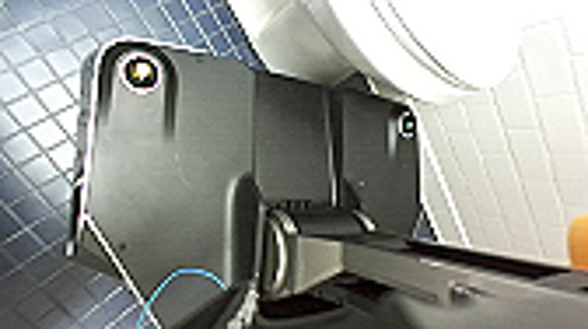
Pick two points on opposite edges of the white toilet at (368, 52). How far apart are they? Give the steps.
Real size ≈ 54.6 cm
Opposite edges: (257, 52), (516, 52)
Size in pixels = 516 - 257 = 259 px
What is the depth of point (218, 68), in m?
0.49
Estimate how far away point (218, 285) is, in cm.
44.8
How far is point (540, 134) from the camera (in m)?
0.73
